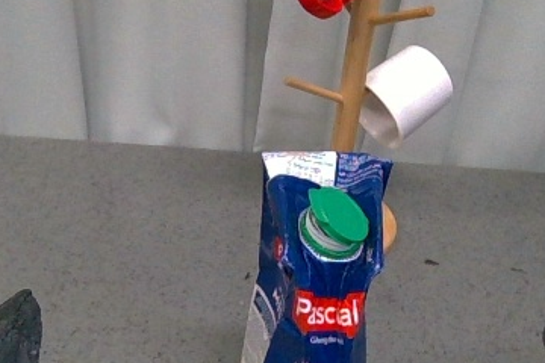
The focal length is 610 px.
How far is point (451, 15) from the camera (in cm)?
61.3
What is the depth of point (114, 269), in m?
0.526
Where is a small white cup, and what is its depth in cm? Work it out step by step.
Pixel: (409, 86)
Edges: (377, 67), (424, 120)
Size in pixels = √((424 - 377)² + (120 - 67)²) = 71 px
Actual size ≈ 6.2 cm
Distance = focal length × actual size / size in pixels = 610 × 6.2 / 71 = 53.3 cm
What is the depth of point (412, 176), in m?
0.693
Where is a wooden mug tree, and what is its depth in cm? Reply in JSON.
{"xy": [365, 8], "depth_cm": 46.8}
